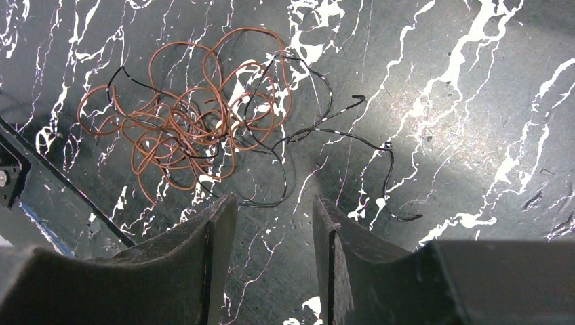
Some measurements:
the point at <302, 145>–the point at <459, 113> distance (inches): 4.3
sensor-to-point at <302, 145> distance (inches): 9.0
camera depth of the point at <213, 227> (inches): 4.0
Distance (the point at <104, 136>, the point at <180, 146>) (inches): 3.8
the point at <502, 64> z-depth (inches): 7.1
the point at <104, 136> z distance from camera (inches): 11.9
